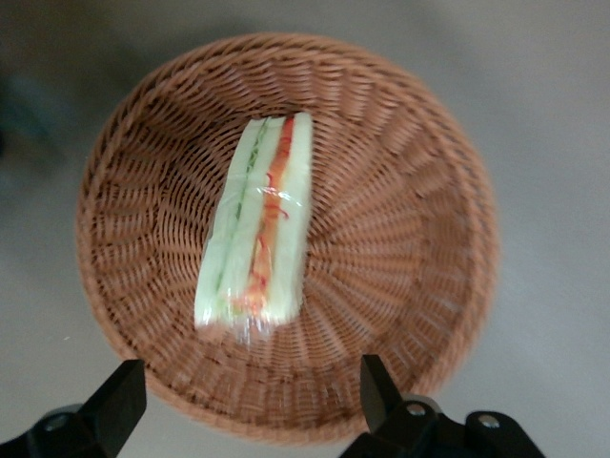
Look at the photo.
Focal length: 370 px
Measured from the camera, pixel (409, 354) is 28 centimetres away.
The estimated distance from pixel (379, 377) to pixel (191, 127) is 22 centimetres.
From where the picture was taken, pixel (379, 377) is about 13 centimetres away.
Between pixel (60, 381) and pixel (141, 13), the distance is 33 centimetres.
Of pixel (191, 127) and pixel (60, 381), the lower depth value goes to pixel (191, 127).
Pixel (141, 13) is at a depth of 27 centimetres.
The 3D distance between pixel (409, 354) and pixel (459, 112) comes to 18 centimetres.
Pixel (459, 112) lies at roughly 27 centimetres from the camera.
